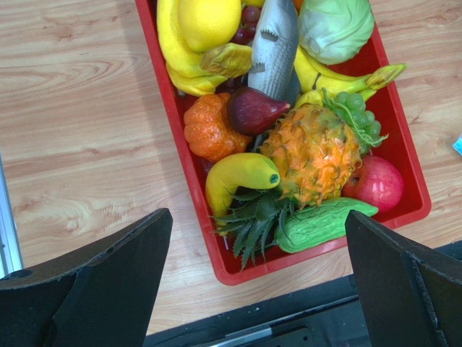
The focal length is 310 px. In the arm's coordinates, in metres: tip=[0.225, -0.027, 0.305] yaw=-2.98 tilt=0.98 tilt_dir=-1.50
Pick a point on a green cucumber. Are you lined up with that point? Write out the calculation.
Green cucumber: pixel (316, 225)
Going straight down, the gripper lands at: (234, 211)
Error right in the image: about 0.094 m
Error up in the image: about -0.015 m
Image right, in the arm's axes = (cos(yaw), sin(yaw)) = (cos(-2.98), sin(-2.98)) = (-0.987, -0.161)
Image up, in the arm's axes = (-sin(yaw), cos(yaw)) = (0.161, -0.987)
Move = error right * image right + error up * image up = 0.094 * (-0.987, -0.161) + (-0.015) * (0.161, -0.987) = (-0.095, 0.000) m
Goal = tip + move = (0.225, -0.027) + (-0.095, 0.000) = (0.130, -0.027) m
Length of the move = sqrt((-0.095)^2 + 0.000^2) = 0.095 m
Lined up (within 0.02 m)? 0.095 >= 0.02, so no
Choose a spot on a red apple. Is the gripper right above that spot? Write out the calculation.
Red apple: pixel (374, 186)
Going straight down, the gripper lands at: (234, 211)
Error right in the image: about 0.178 m
Error up in the image: about 0.034 m
Image right, in the arm's axes = (cos(yaw), sin(yaw)) = (cos(-2.98), sin(-2.98)) = (-0.987, -0.161)
Image up, in the arm's axes = (-sin(yaw), cos(yaw)) = (0.161, -0.987)
Move = error right * image right + error up * image up = 0.178 * (-0.987, -0.161) + 0.034 * (0.161, -0.987) = (-0.170, -0.062) m
Goal = tip + move = (0.225, -0.027) + (-0.170, -0.062) = (0.055, -0.089) m
Length of the move = sqrt((-0.170)^2 + (-0.062)^2) = 0.181 m
Lined up (within 0.02 m)? 0.181 >= 0.02, so no
